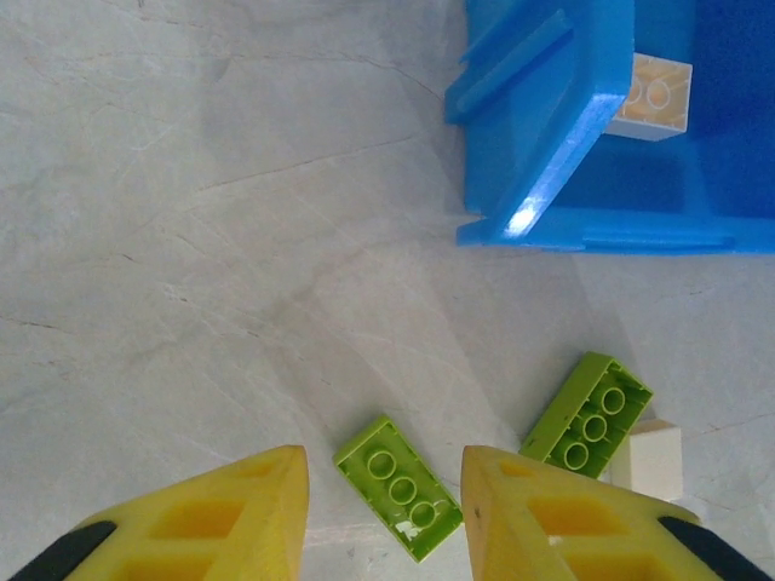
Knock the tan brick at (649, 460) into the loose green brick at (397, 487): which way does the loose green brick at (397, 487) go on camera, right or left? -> Left.
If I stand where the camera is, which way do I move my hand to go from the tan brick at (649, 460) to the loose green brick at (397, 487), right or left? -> Left.
